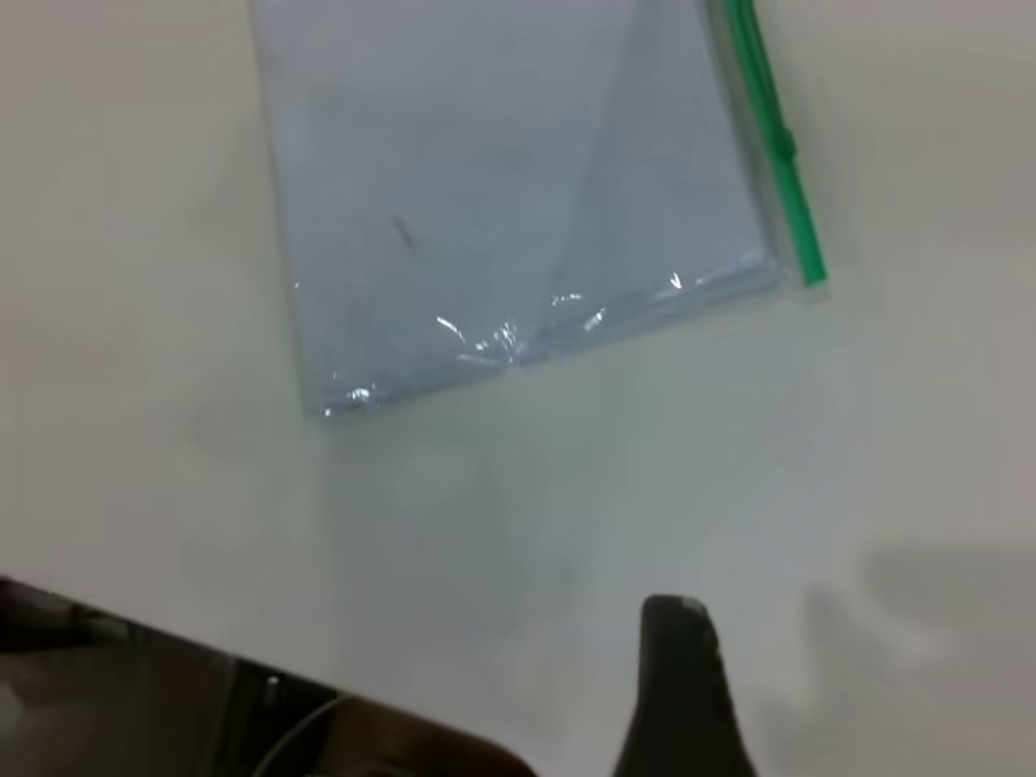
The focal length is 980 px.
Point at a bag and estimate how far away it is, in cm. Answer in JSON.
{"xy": [502, 178], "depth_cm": 44.9}
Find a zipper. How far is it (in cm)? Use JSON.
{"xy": [774, 146], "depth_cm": 41.1}
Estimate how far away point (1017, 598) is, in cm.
35.8
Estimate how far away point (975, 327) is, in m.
0.379
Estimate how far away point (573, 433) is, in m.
0.418
